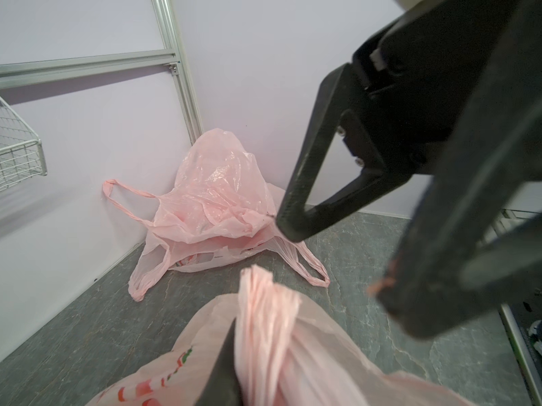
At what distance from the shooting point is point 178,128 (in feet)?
2.279

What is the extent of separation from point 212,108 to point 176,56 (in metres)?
0.160

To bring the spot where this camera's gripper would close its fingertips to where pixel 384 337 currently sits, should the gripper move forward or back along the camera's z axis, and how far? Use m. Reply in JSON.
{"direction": "forward", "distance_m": 0.247}

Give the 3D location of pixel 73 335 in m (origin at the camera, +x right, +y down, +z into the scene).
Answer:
(-0.351, 0.220, 0.381)

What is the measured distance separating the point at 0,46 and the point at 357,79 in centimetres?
55.5

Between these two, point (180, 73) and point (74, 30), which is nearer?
point (74, 30)

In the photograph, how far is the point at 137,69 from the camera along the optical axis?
55.1cm

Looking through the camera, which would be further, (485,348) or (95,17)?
(95,17)

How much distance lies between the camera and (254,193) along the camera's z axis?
1.844 feet

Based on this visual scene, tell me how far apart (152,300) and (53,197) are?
0.276 meters

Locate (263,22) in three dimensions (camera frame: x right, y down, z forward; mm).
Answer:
(-21, -405, 541)

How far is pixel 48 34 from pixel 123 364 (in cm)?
55.4

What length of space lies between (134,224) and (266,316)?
62.4 centimetres

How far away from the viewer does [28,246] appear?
0.394 m

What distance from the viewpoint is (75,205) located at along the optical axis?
0.457m

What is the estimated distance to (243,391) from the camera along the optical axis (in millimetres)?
61

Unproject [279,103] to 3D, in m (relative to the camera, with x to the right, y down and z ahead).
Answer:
(0.021, -0.251, 0.614)

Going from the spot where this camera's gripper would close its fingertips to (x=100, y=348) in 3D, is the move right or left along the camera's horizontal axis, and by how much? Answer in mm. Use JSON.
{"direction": "left", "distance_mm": 274}

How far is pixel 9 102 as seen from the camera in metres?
0.353

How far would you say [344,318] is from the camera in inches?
14.59

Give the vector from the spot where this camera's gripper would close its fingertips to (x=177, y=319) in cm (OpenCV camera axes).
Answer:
(-15.7, 14.1, 29.4)

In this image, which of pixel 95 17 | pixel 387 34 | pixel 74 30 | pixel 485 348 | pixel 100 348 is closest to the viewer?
pixel 387 34

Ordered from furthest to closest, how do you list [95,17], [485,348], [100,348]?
[95,17] → [100,348] → [485,348]

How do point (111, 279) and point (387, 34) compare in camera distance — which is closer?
point (387, 34)

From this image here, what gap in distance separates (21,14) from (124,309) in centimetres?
51.0

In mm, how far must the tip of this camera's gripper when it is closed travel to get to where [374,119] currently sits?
102

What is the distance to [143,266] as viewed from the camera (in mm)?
442
